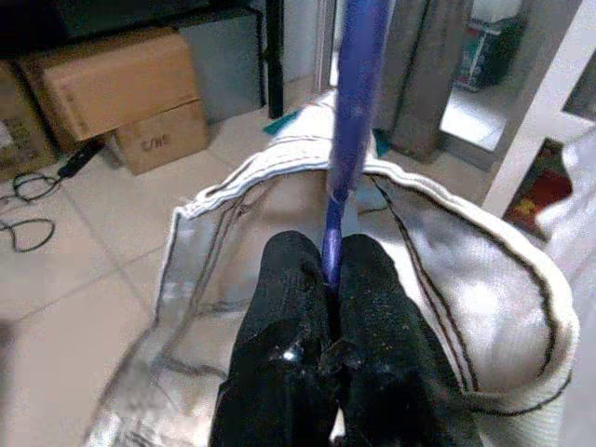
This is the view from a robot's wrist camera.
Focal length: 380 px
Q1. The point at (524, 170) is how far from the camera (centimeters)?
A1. 87.0 cm

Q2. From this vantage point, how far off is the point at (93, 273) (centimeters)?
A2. 95.5 cm

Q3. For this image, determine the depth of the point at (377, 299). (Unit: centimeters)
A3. 6.8 cm

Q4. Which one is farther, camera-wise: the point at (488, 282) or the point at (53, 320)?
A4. the point at (53, 320)

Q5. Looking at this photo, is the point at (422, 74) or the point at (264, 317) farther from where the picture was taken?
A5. the point at (422, 74)

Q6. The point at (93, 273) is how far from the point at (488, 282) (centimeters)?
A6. 104.5 cm

